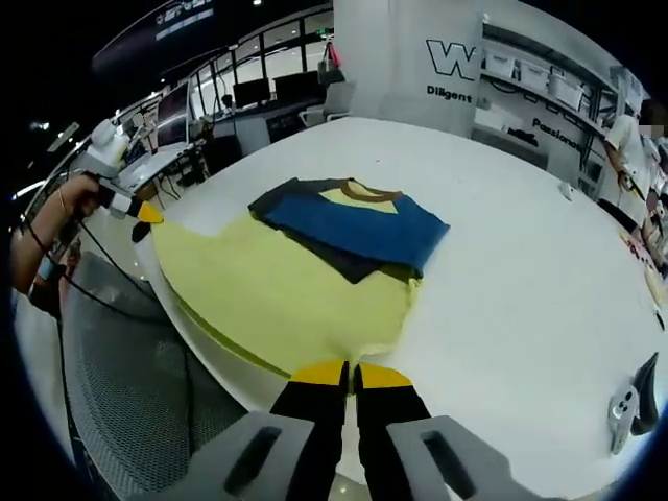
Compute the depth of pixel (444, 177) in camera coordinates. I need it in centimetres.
49.8cm.

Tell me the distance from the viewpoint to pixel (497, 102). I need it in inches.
Maybe 59.3in.

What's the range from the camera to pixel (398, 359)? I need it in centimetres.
Close to 21.7cm.

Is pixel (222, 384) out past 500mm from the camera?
No.

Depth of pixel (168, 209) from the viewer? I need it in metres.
0.490m, roughly.

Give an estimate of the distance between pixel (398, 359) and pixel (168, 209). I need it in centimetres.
70.8cm

